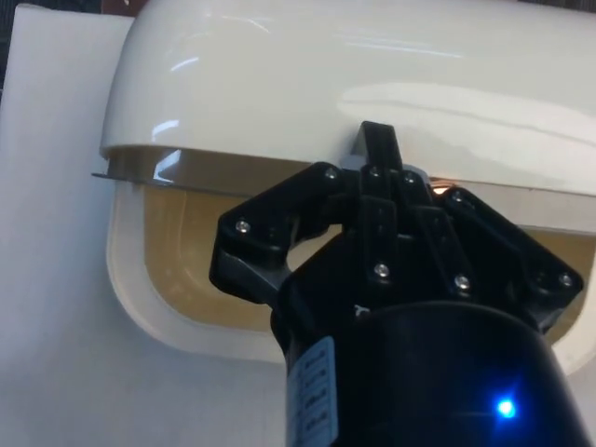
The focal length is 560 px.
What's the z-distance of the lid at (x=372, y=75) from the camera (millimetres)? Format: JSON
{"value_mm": 249}
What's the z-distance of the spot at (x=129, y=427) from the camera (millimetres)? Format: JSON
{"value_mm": 517}
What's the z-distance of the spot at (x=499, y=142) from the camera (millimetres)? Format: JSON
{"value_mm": 248}
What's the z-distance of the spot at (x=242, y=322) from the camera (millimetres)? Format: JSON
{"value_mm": 413}
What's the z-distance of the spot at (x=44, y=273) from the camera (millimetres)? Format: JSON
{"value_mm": 521}
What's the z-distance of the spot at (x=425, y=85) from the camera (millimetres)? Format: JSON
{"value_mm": 249}
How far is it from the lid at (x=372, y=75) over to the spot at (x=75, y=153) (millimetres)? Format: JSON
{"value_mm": 366}
